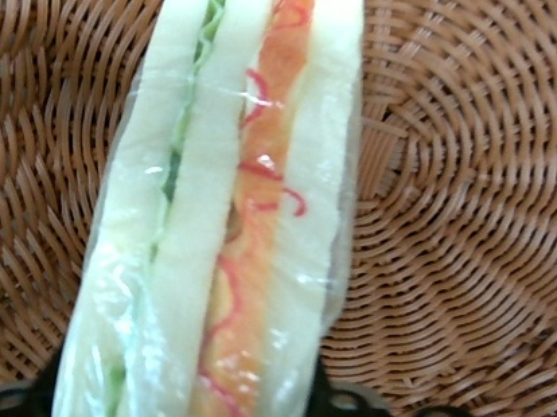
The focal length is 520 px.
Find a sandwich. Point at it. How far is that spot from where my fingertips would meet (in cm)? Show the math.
Where the fingertips would meet: pixel (193, 350), depth ≈ 16.3 cm
Sandwich: pixel (222, 217), depth ≈ 11.3 cm
Forward = object depth - fingertip depth = 11.3 - 16.3 = -5.0 cm
Right of the fingertips ≈ 1.0 cm
Down from the fingertips ≈ -4.5 cm
Distance = sqrt(forward^2 + right^2 + down^2) = sqrt((-5.0)^2 + 1.0^2 + (-4.5)^2) = 6.8 cm
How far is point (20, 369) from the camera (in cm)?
18.2
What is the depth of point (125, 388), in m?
0.105
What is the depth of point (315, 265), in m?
0.114
